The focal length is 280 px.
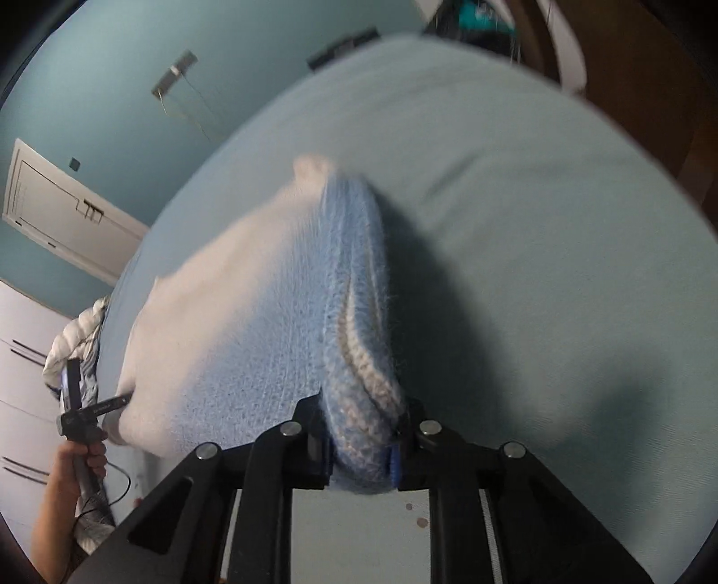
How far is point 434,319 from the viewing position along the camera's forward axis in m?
0.161

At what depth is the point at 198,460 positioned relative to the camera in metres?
0.061

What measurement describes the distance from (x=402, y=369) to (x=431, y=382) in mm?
20

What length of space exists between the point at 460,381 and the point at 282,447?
0.101 m

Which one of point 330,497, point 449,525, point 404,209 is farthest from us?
point 404,209

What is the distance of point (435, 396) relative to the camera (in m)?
0.139

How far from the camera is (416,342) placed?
15.9 cm

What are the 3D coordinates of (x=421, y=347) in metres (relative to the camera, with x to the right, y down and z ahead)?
(0.034, 0.028, 0.156)

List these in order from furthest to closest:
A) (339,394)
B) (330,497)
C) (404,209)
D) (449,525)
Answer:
(404,209), (330,497), (339,394), (449,525)

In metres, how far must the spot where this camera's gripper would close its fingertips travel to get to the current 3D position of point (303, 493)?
0.096

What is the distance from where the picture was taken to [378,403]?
3.46 inches

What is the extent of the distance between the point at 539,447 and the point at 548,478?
6.5cm

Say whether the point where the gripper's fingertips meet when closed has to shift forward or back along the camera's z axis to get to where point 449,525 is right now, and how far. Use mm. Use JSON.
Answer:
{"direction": "back", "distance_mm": 86}

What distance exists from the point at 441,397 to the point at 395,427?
6.1 centimetres

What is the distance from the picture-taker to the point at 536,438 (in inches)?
4.12

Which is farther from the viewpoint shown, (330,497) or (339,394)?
(330,497)

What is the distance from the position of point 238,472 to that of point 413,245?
17.1 centimetres

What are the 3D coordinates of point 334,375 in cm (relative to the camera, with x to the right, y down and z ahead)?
(-0.9, 2.6, 9.1)

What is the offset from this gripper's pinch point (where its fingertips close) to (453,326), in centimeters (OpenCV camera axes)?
(5.1, -2.1, 2.4)

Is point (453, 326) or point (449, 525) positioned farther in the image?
point (453, 326)

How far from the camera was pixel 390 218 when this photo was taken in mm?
213

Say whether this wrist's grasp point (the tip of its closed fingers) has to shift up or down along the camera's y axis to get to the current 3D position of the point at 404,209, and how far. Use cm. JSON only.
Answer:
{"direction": "up", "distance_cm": 10.8}

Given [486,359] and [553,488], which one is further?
[486,359]

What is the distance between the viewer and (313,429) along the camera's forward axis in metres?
0.081

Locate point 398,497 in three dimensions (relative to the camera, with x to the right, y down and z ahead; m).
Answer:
(0.019, 0.105, 0.120)

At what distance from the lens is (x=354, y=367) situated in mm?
94

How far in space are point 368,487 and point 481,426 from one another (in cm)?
7.2
